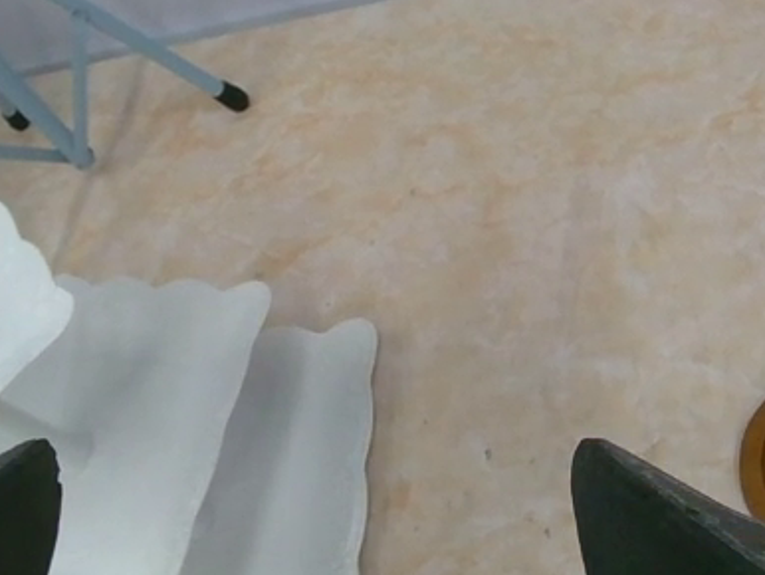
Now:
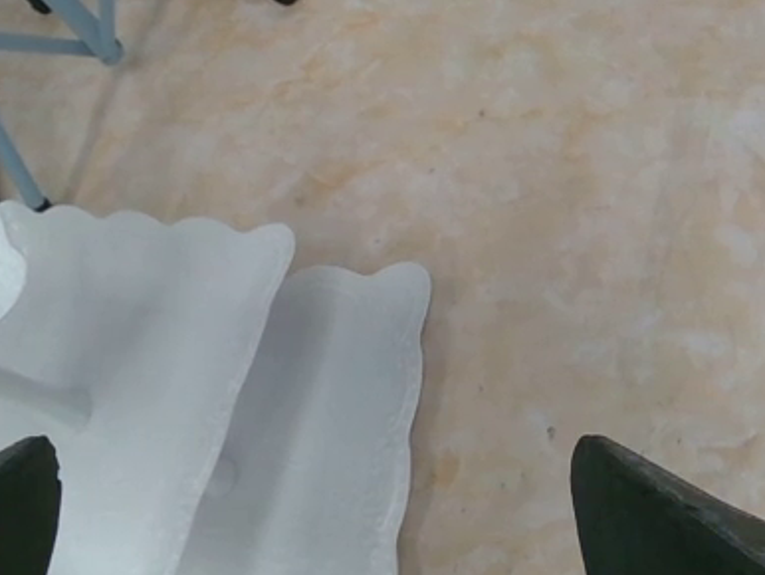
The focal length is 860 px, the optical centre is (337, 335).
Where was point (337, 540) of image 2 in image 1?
[306, 565]
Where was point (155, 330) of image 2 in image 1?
[138, 374]
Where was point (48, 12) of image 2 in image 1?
[26, 128]
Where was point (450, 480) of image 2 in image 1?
[404, 504]
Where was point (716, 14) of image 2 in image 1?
[601, 100]
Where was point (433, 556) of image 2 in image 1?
[392, 572]
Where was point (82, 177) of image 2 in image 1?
[59, 269]
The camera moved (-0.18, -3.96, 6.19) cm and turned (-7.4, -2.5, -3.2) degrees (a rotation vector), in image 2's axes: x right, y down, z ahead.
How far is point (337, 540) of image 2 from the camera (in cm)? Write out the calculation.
Match in image 1: (306, 565)
Lens distortion: small
Without the rotation = (306, 565) rotated by (7.4, 2.5, 3.2) degrees = (334, 448)
Disparity in y = 448 - 540 = -92 px
Pixels from centre = 448 - 335 = 113 px
Depth = (focal length * move down - pixels from centre * move ahead) / disparity = (860 * (-3.96) - 113 * 6.19) / (-92) = (-3405.6 - 699.47) / (-92) = -4105.07 / (-92) = 44.6 cm
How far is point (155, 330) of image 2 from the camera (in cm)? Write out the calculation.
Match in image 1: (138, 374)
Lens distortion: small
Without the rotation = (138, 374) rotated by (7.4, 2.5, 3.2) degrees = (178, 253)
Disparity in y = 253 - 330 = -77 px
Pixels from centre = 253 - 335 = -82 px
Depth = (focal length * move down - pixels from centre * move ahead) / disparity = (860 * (-3.96) - (-82) * 6.19) / (-77) = (-3405.6 - (-507.58)) / (-77) = -2898.02 / (-77) = 37.6 cm
